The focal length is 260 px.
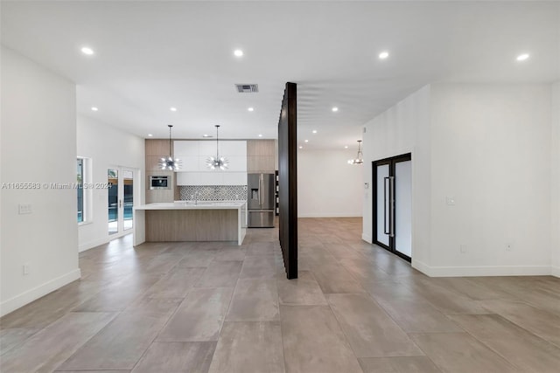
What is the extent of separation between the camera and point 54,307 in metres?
3.08

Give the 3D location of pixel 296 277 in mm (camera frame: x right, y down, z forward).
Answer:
(249, 1398, 4000)

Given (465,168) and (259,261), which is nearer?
(465,168)

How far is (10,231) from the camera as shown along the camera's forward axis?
3.04 metres

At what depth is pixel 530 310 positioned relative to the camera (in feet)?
9.71

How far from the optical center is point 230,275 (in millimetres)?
4141

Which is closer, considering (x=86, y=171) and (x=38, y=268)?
(x=38, y=268)

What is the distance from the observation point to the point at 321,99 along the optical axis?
480cm

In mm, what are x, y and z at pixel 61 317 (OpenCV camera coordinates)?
(-2370, 1425, 2828)

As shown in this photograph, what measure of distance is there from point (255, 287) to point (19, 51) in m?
4.12

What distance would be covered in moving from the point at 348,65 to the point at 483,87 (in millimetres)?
2431

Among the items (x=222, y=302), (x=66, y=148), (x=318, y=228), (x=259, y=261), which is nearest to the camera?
(x=222, y=302)

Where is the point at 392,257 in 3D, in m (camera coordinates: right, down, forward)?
(2.27, 1.43, 5.26)

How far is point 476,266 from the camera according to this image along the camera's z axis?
13.7 ft

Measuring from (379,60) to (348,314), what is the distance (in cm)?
309

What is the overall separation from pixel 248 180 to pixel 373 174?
164 inches

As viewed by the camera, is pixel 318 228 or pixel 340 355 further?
pixel 318 228

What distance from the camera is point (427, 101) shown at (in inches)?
165

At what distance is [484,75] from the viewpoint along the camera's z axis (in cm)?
382

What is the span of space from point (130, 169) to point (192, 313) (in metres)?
6.53

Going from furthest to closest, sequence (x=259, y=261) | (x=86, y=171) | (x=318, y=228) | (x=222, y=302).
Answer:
(x=318, y=228), (x=86, y=171), (x=259, y=261), (x=222, y=302)

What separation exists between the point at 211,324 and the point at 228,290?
885 mm

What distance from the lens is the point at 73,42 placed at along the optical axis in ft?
9.50
